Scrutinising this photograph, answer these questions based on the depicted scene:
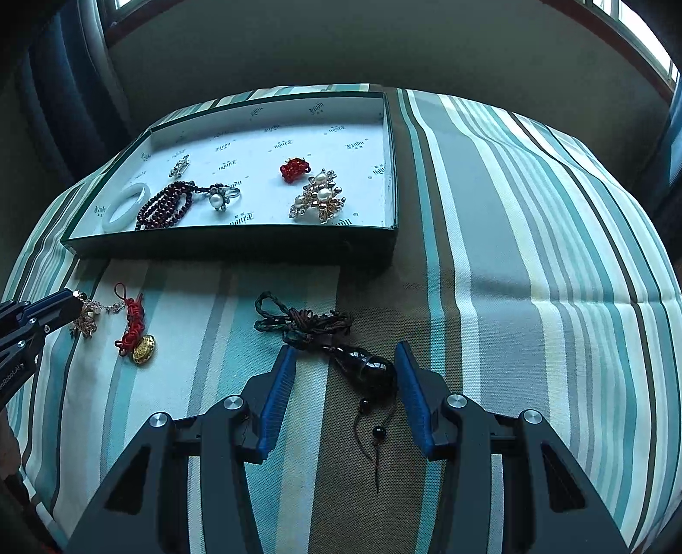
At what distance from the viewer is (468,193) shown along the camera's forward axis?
19.0 centimetres

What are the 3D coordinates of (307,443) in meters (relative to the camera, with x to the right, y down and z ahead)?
(-0.016, 0.078, 0.106)

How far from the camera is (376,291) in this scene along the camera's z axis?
0.146m

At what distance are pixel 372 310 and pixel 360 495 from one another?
0.316ft

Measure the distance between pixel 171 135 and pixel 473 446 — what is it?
431mm

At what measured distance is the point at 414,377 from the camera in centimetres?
9.0

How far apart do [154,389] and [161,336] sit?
0.035 metres

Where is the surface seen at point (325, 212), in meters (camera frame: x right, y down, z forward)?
(-0.010, -0.041, 0.165)

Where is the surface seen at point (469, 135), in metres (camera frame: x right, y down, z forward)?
(0.159, -0.177, 0.265)

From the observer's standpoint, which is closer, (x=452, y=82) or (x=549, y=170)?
(x=549, y=170)

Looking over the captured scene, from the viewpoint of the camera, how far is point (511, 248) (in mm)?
158

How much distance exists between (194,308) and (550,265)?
9.74 inches

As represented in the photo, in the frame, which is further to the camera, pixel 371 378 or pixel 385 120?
pixel 385 120

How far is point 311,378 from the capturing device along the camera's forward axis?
0.404 ft

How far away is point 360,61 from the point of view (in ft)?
1.697

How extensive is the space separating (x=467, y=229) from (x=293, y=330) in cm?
13.3

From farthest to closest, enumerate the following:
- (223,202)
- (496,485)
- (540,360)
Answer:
(223,202) → (540,360) → (496,485)

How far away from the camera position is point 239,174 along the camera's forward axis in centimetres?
21.7

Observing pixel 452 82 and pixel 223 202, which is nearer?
pixel 223 202

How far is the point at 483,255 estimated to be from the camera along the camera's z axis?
0.511 feet

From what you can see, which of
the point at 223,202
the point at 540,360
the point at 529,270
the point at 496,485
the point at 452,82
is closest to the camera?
the point at 496,485

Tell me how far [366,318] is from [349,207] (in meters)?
0.085

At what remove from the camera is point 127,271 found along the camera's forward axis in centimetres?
16.8
